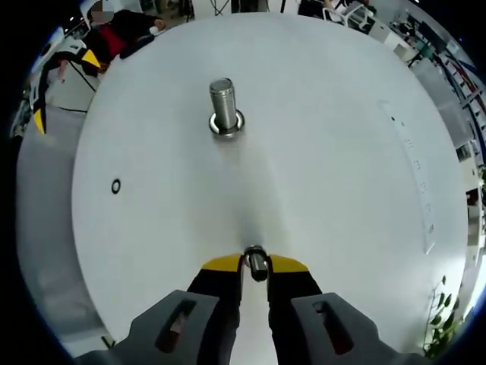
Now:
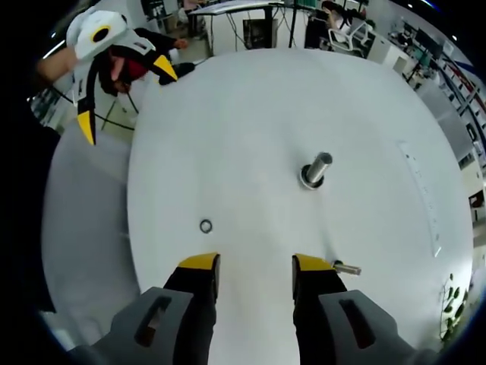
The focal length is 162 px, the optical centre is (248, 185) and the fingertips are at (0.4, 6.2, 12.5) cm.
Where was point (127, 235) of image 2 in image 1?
[71, 211]
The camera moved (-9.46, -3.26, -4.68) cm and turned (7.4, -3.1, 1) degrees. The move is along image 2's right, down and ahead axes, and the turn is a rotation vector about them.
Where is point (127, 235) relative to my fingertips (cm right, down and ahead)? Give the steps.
Match in image 1: (71, 211)
Lens distortion: too large to triangulate
Depth ≈ 20.6 cm
Right of the camera ≈ -20.3 cm
Down from the camera ≈ 8.3 cm
From the fingertips = (right, down, depth) - fingertips = (-20.3, 8.3, 20.6) - (0.4, 6.2, 12.5) = (-20.7, 2.1, 8.1) cm
Would closing now pinch that exact spot? no
